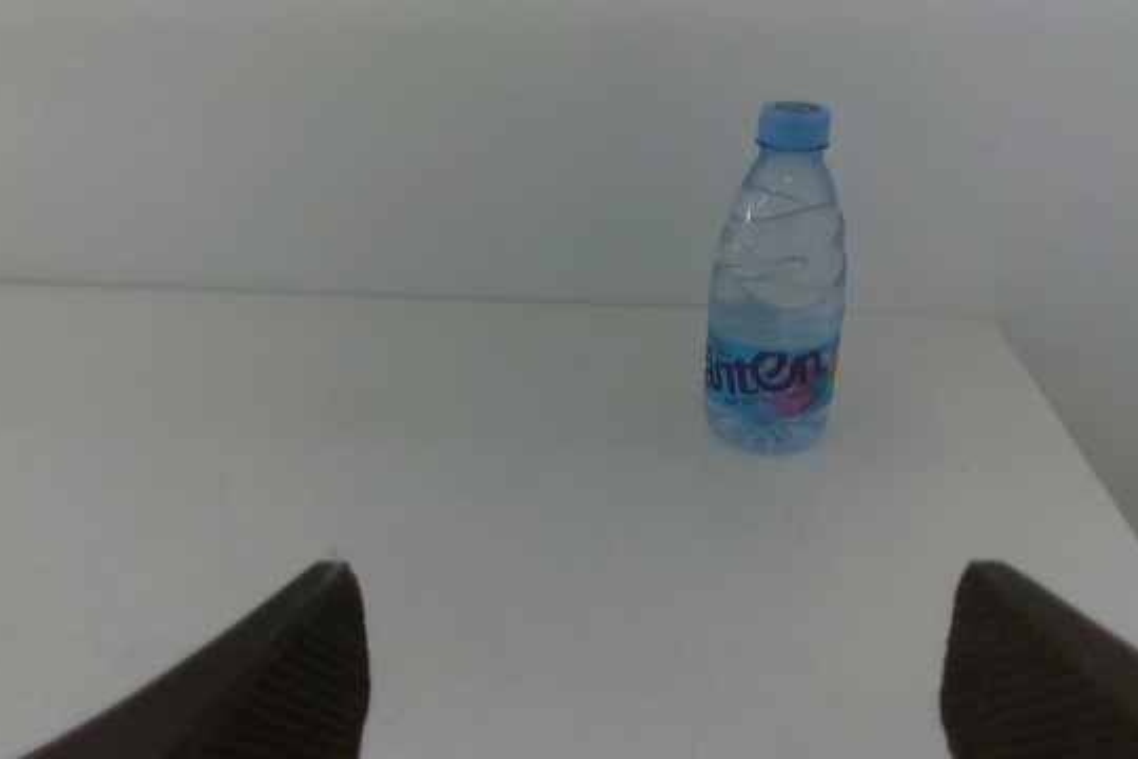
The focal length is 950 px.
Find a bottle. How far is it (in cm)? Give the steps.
Location: (778, 275)
Opposite edges: (768, 452), (788, 101)
Size in the image = sqrt((788 - 768)^2 + (452 - 101)^2) = 352 px
Real size ≈ 16.7 cm
Distance = focal length * real size / size in the image = 950 * 16.7 / 352 = 45.1 cm
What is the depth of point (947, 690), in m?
0.12
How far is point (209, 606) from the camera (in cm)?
37.4
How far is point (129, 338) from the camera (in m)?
0.57
